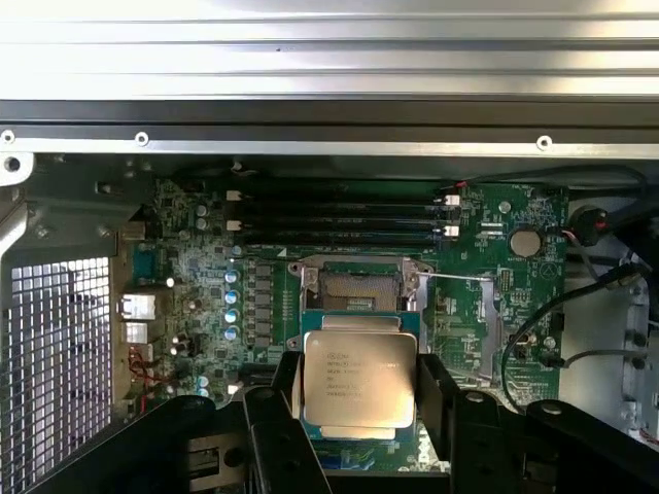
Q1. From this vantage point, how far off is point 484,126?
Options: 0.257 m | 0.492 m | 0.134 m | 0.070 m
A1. 0.134 m

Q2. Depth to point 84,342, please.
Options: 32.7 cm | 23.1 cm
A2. 32.7 cm

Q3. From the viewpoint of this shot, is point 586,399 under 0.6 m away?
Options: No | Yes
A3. Yes

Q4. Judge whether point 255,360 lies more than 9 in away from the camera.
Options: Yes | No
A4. Yes

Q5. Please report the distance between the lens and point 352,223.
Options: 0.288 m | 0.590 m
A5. 0.288 m

